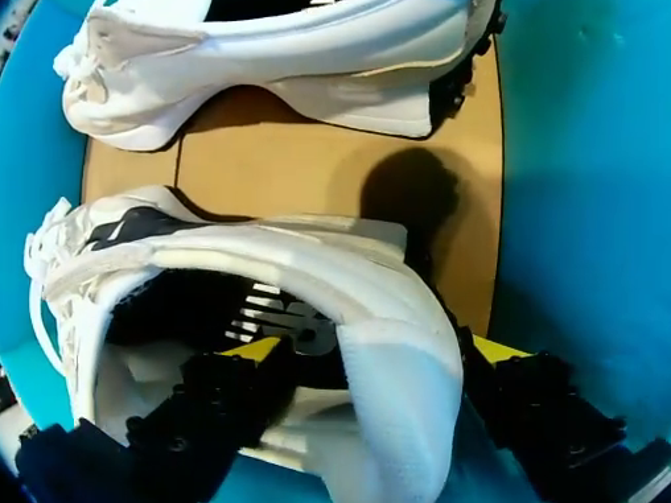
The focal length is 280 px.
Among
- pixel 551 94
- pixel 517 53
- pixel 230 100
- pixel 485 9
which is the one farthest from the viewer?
pixel 230 100

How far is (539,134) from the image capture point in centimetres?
9.5

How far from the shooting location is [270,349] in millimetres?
96

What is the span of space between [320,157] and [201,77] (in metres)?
0.081

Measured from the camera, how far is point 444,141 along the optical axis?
13.8 cm

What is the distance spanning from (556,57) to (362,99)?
0.093 m

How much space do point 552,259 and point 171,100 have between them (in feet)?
0.635

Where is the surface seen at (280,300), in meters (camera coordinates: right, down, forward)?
(-0.024, 0.021, 0.116)

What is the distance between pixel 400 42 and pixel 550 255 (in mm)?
102

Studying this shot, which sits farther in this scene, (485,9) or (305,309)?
(305,309)

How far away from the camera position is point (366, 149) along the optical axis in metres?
0.145

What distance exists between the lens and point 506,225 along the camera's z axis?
13.4 cm

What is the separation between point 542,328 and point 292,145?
0.160 metres

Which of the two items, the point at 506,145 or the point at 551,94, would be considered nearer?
the point at 551,94

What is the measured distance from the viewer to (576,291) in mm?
73

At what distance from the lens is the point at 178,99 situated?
110mm

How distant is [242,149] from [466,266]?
5.90 inches

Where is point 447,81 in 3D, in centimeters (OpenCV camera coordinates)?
(4.8, -7.7, 10.1)

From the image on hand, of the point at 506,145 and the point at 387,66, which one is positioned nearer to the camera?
the point at 387,66

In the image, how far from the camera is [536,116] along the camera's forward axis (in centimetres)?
9.5

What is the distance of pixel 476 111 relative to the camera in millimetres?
132

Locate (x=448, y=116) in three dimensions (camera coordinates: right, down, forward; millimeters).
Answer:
(61, -75, 132)

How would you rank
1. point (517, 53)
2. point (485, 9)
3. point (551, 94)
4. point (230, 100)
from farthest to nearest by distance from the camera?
point (230, 100), point (517, 53), point (551, 94), point (485, 9)
